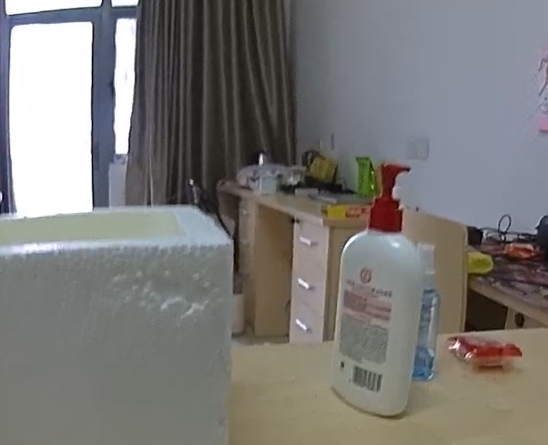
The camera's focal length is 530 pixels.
How long would a straight line from the spot at (117, 382) to the spot at (152, 53) be, in feet? A rough figure will do. -> 12
How long would a straight line from the spot at (52, 390) to the spot at (172, 126) be, in feet? A rough figure will do. -> 11
How long would a straight line from the spot at (242, 157) to the spot at (527, 176) be, in feet? A rough figure will do. -> 8
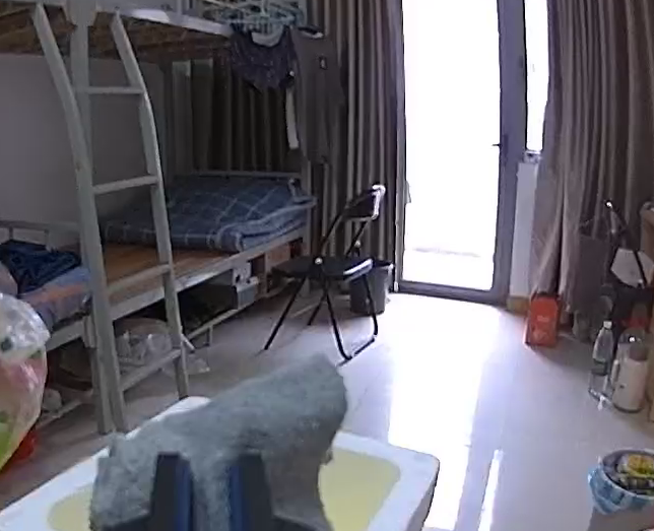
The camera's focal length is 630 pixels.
How long would a straight line from the spot at (322, 40) to the spot at (609, 410) be, in feet? A rough figure will do. -> 8
How long would a straight line from the spot at (643, 244) to the spot at (636, 356) be, in feet? A rough figure will do. -> 3
How long would a straight line from the spot at (48, 163) to the spot at (247, 222) be, in feet? A rough figure will do. -> 4
